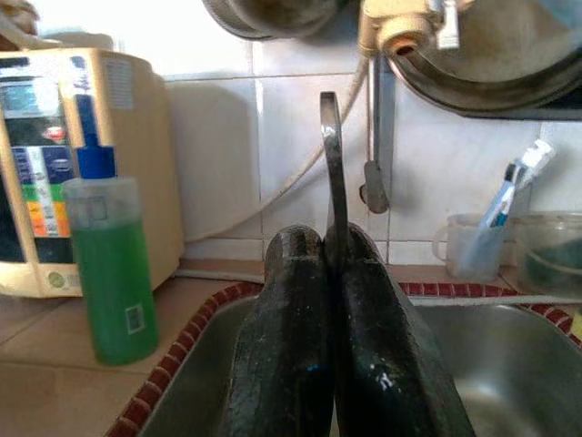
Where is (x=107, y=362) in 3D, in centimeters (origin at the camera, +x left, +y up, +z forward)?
(17.0, -13.5, 33.3)

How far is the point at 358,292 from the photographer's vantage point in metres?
0.067

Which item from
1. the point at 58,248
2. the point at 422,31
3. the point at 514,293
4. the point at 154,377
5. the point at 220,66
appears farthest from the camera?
the point at 220,66

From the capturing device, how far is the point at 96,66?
345 millimetres

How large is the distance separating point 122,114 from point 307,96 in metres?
0.241

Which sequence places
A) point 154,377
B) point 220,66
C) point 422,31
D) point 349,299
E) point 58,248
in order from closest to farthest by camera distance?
point 349,299, point 422,31, point 154,377, point 58,248, point 220,66

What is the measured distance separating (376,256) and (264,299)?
0.027 m

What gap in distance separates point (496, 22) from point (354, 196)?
260 millimetres

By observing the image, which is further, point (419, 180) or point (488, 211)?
point (419, 180)

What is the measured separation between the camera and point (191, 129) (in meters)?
0.528

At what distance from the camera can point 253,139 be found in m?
0.522

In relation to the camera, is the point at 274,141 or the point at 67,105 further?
the point at 274,141

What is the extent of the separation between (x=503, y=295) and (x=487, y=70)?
0.883 feet

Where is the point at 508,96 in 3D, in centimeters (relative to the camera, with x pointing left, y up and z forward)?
(-25.2, 13.9, 41.9)

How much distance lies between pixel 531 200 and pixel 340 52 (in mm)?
332

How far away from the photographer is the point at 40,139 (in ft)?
1.196

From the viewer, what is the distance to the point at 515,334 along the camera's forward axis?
16.88 inches

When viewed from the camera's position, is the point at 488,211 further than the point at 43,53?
Yes

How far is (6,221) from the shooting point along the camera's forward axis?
39.7cm

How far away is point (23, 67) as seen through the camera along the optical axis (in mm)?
350

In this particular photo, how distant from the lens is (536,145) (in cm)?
41.4

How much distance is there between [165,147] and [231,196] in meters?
0.117

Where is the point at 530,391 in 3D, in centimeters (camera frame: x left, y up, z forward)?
(-27.4, -20.2, 41.3)
